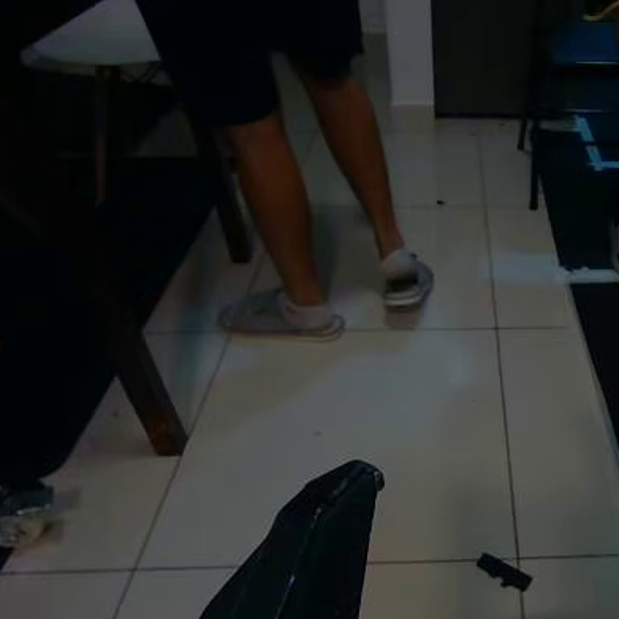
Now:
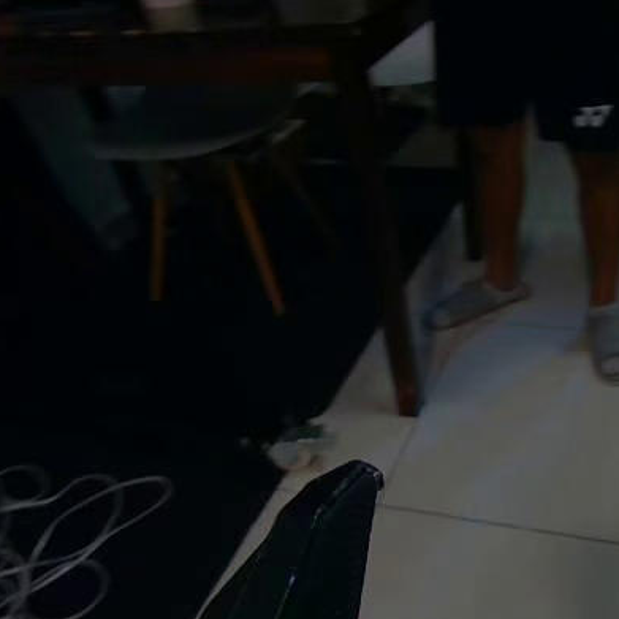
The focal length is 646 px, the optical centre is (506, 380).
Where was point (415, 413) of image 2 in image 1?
[178, 451]
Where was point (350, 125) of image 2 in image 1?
[8, 129]
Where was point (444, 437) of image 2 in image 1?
[212, 474]
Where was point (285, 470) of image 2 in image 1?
[9, 549]
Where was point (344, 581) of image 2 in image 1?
on the gripper
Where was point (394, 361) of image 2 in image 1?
[137, 399]
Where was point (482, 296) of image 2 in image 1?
[247, 306]
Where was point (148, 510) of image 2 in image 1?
out of view
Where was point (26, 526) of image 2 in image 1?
out of view
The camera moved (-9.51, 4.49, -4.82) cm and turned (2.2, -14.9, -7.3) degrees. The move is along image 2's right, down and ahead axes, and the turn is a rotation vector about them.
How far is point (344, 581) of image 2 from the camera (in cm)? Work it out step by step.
In image 1: it moves with the camera, so can't triangulate
Estimated depth ≈ 9.2 cm
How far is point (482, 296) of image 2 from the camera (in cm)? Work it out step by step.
In image 1: (247, 306)
Lens distortion: small
Corrected for the turn = (247, 306) rotated by (-2.2, 14.9, 7.3) degrees = (436, 315)
Parallax in x = 436 - 482 = -46 px
Pixels from centre = 436 - 506 = -70 px
Depth = (focal length · move right - pixels from centre · move ahead) / parallax = (646 · (-9.51) - (-70) · (-4.82)) / (-46) = (-6143.46 - 337.4) / (-46) = -6480.86 / (-46) = 140.9 cm
